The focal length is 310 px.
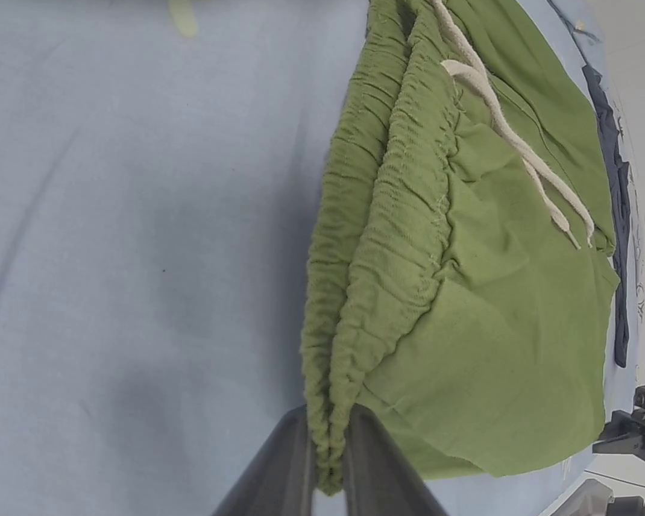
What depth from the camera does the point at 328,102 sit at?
0.396 feet

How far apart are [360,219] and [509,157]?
9.2 centimetres

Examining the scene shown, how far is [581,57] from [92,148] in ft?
3.38

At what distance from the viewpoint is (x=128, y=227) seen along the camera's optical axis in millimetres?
80

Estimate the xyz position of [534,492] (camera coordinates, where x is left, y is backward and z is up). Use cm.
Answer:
(-20.6, -22.0, -23.0)

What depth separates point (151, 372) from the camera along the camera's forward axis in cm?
8.0

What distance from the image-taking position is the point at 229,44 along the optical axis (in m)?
0.10

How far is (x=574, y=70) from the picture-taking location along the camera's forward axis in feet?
1.54

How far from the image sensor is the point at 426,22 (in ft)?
0.40

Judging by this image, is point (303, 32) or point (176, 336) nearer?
point (176, 336)

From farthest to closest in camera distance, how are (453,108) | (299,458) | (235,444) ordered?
(453,108)
(235,444)
(299,458)

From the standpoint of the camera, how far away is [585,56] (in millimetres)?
578

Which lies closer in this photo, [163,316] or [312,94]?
[163,316]

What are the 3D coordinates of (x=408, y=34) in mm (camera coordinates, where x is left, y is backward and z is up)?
(-41, -126, 107)

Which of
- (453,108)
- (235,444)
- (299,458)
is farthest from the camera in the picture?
(453,108)

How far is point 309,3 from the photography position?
0.12m

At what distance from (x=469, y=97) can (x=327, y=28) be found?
0.07 meters

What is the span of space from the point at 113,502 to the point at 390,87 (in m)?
0.17

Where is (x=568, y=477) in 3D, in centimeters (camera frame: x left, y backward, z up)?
(-32.7, -29.1, -29.4)

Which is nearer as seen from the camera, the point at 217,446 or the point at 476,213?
the point at 217,446

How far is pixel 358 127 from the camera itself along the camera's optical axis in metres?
0.11

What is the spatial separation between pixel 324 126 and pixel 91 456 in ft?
0.45

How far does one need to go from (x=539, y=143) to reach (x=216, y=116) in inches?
8.00
